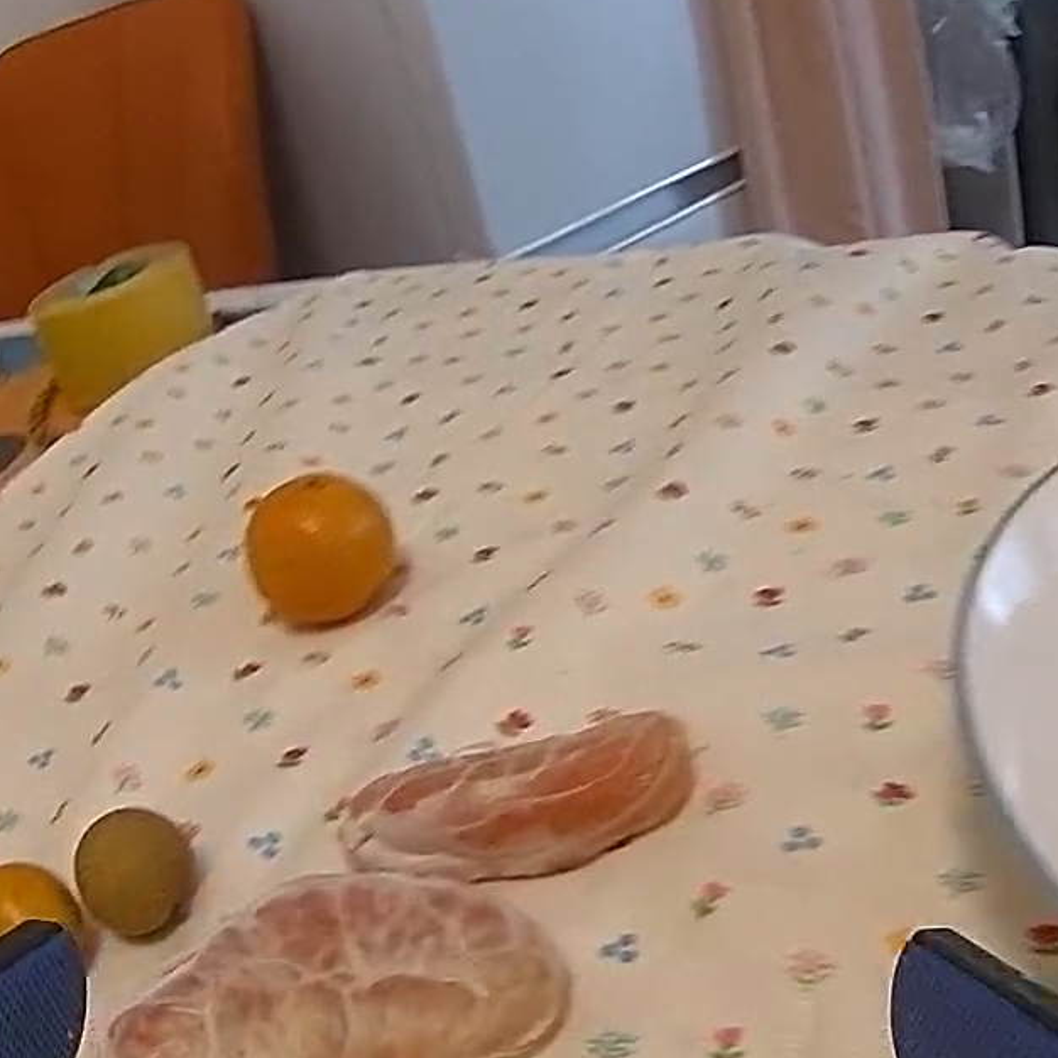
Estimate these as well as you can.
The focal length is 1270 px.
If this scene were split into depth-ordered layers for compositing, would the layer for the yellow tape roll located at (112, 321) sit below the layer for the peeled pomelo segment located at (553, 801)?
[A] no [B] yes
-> [B] yes
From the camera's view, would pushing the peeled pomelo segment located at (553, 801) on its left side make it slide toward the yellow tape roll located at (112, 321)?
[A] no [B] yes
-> [A] no
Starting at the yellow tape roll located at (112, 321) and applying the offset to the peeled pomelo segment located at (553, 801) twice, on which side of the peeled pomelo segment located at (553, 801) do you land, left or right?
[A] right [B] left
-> [A] right
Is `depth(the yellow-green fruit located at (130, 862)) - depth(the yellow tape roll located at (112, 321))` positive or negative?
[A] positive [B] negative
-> [B] negative
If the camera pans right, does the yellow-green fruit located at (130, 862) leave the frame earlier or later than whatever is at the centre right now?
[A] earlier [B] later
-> [A] earlier
